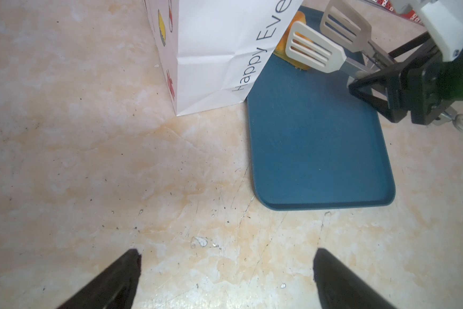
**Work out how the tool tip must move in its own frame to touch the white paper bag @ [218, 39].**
Left by 0.5 centimetres, up by 10.4 centimetres, forward by 12.2 centimetres.

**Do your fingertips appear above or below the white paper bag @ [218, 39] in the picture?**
Below.

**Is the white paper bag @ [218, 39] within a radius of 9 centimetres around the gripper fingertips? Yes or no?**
No.

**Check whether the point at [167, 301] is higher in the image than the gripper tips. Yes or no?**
No.

